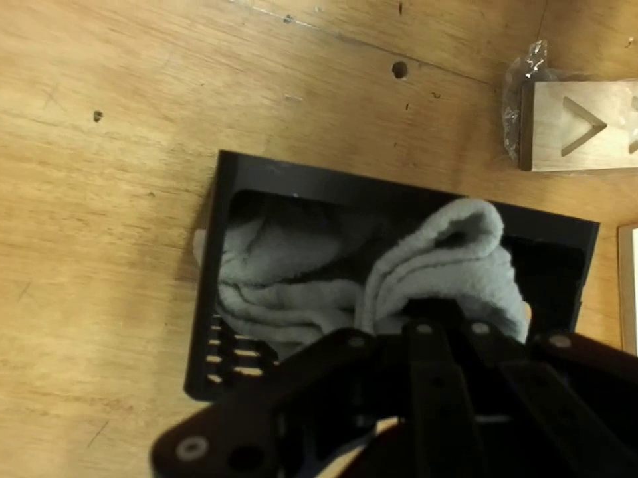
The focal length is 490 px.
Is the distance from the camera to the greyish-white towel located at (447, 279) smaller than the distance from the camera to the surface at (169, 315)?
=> Yes
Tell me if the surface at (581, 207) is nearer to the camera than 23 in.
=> Yes
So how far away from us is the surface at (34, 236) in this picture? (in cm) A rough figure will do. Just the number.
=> 26
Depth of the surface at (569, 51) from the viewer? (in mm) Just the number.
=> 300
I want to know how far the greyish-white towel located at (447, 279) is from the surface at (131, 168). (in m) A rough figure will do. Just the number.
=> 0.19
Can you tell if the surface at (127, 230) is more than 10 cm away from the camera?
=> Yes
